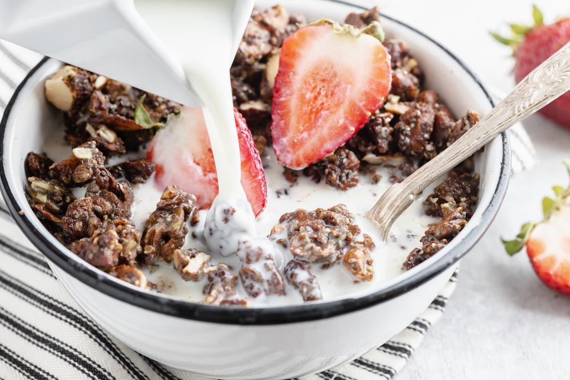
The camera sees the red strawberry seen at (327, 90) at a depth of 258 millimeters.
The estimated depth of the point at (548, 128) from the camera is 345 millimeters.
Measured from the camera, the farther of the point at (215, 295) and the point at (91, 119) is the point at (91, 119).
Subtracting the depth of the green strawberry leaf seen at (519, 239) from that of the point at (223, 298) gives -70 millimeters.
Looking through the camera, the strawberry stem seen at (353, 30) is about 259 millimeters away.
